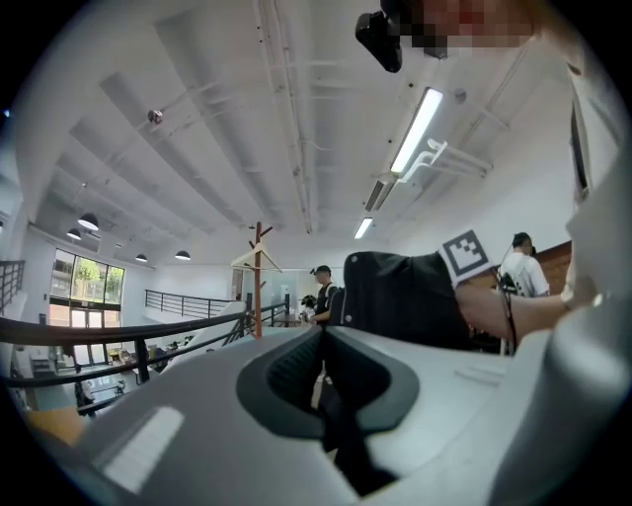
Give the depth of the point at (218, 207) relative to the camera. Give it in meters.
Its depth is about 3.78 m.
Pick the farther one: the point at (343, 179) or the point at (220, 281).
The point at (220, 281), it's more distant.
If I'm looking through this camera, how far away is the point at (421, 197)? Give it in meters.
2.98 m from the camera.
